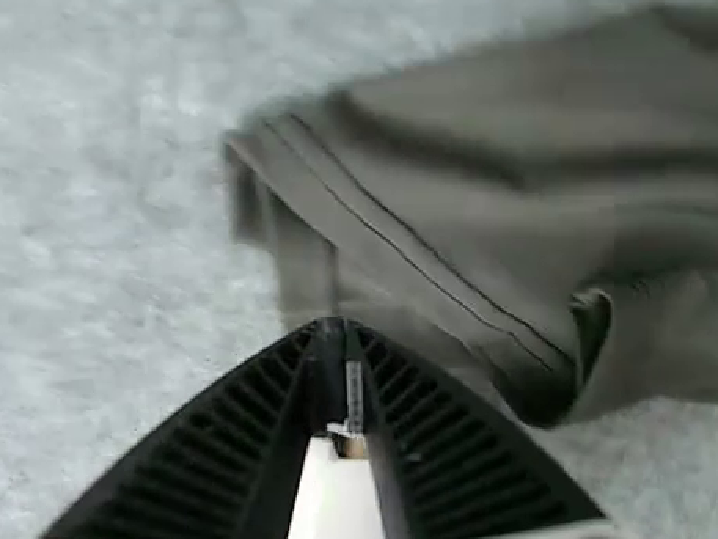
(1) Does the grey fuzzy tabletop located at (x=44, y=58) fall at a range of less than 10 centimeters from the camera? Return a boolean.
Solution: False
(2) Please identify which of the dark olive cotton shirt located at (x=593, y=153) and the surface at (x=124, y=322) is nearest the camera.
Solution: dark olive cotton shirt located at (x=593, y=153)
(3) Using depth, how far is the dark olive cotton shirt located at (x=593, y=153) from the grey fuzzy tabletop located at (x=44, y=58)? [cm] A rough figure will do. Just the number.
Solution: 16
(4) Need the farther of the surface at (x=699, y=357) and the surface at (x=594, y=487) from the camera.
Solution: surface at (x=594, y=487)
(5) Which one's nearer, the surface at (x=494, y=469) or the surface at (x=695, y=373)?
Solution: surface at (x=494, y=469)
